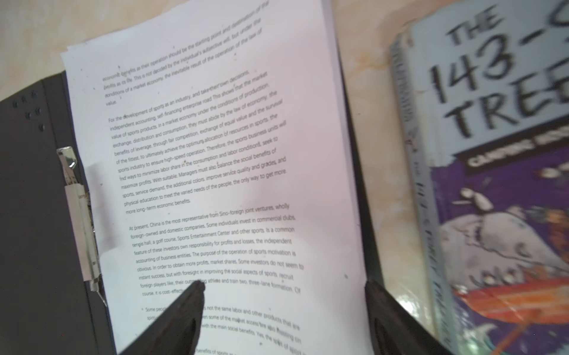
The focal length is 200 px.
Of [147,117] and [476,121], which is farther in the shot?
[147,117]

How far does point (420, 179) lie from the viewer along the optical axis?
0.11 meters

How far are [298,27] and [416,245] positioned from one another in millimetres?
145

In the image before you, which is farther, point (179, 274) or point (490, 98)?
point (179, 274)

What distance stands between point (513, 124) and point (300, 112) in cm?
10.0

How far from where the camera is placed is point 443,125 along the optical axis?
9.5 centimetres

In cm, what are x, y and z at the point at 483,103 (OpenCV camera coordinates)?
(9.0, -3.1, 8.9)

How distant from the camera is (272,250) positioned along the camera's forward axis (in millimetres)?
137

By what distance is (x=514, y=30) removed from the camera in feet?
0.28

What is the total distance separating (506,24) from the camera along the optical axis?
0.278 feet

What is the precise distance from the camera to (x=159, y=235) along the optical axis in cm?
15.9

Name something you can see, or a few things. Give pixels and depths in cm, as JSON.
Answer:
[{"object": "colourful paperback book", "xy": [492, 184], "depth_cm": 9.0}, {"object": "metal clip", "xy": [80, 215], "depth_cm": 15.1}]

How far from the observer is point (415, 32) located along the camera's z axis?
97 mm

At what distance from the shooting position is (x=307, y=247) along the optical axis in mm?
131

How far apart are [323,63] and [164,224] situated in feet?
0.53

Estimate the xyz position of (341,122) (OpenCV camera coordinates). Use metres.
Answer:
(0.036, -0.032, 0.123)

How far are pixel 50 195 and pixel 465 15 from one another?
32.8cm

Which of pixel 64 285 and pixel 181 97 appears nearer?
pixel 181 97
